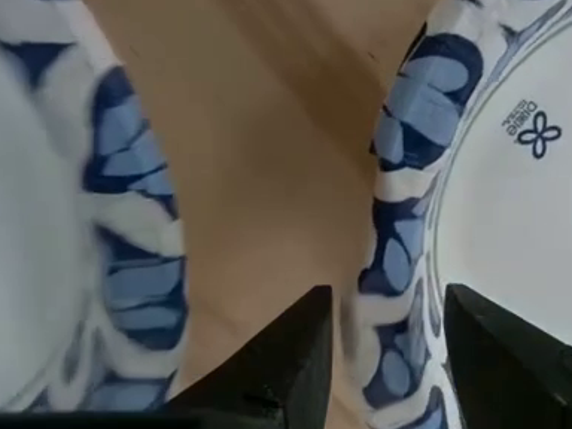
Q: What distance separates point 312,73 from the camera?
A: 5.4 in from the camera.
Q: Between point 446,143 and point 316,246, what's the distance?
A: approx 2.8 in
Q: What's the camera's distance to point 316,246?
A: Roughly 6.1 in from the viewpoint.
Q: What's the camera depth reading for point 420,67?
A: The camera is 3.5 in from point 420,67.
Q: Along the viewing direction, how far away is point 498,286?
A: Roughly 5.7 in from the viewpoint.
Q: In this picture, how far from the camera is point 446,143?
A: Somewhere near 3.6 in.
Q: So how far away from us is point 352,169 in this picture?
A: I'd say 5.8 in.
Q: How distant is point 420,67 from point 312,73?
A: My estimate is 2.1 in.
